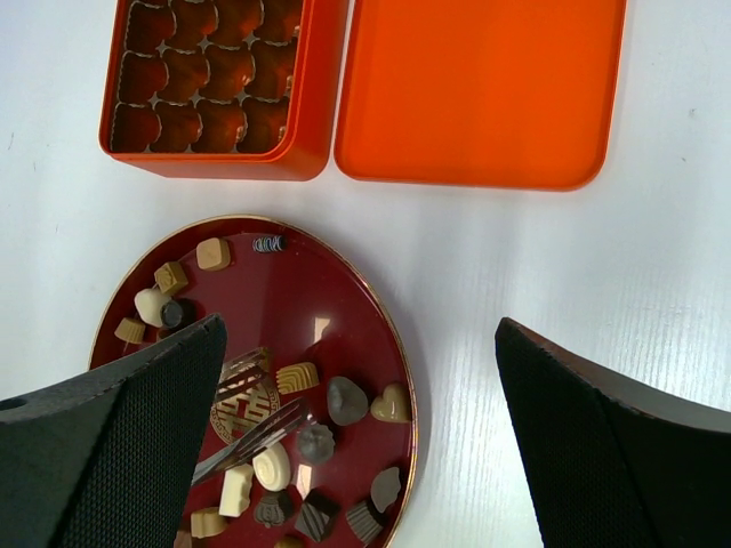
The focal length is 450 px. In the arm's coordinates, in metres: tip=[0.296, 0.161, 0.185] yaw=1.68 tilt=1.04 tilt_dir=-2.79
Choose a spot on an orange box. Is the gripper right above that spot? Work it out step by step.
Orange box: at (222, 86)
Going straight down, the gripper lands at: (456, 327)
Error right in the picture ≈ -0.167 m
Error up in the picture ≈ 0.182 m
Picture right, in the arm's axes = (cos(yaw), sin(yaw)) = (cos(1.68), sin(1.68)) = (-0.109, 0.994)
Picture up, in the arm's axes = (-sin(yaw), cos(yaw)) = (-0.994, -0.109)
Move = error right × picture right + error up × picture up = -0.167 × (-0.109, 0.994) + 0.182 × (-0.994, -0.109) = (-0.163, -0.186) m
Target = tip + move = (0.296, 0.161) + (-0.163, -0.186) = (0.133, -0.025) m
Length of the move = √((-0.163)² + (-0.186)²) = 0.247 m
Lined up (within 0.02 m)? 0.247 ≥ 0.02, so no
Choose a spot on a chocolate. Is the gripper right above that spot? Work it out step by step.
Chocolate: at (315, 520)
Going straight down, the gripper lands at: (456, 327)
Error right in the picture ≈ -0.097 m
Error up in the picture ≈ -0.135 m
Picture right, in the arm's axes = (cos(yaw), sin(yaw)) = (cos(1.68), sin(1.68)) = (-0.109, 0.994)
Picture up, in the arm's axes = (-sin(yaw), cos(yaw)) = (-0.994, -0.109)
Move = error right × picture right + error up × picture up = -0.097 × (-0.109, 0.994) + (-0.135) × (-0.994, -0.109) = (0.145, -0.082) m
Target = tip + move = (0.296, 0.161) + (0.145, -0.082) = (0.441, 0.079) m
Length of the move = √(0.145² + (-0.082)²) = 0.167 m
Lined up (within 0.02 m)? 0.167 ≥ 0.02, so no
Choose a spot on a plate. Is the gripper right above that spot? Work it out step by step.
Plate: at (298, 301)
Going straight down, the gripper lands at: (456, 327)
Error right in the picture ≈ -0.121 m
Error up in the picture ≈ 0.018 m
Picture right, in the arm's axes = (cos(yaw), sin(yaw)) = (cos(1.68), sin(1.68)) = (-0.109, 0.994)
Picture up, in the arm's axes = (-sin(yaw), cos(yaw)) = (-0.994, -0.109)
Move = error right × picture right + error up × picture up = -0.121 × (-0.109, 0.994) + 0.018 × (-0.994, -0.109) = (-0.005, -0.122) m
Target = tip + move = (0.296, 0.161) + (-0.005, -0.122) = (0.291, 0.039) m
Length of the move = √((-0.005)² + (-0.122)²) = 0.122 m
Lined up (within 0.02 m)? 0.122 ≥ 0.02, so no
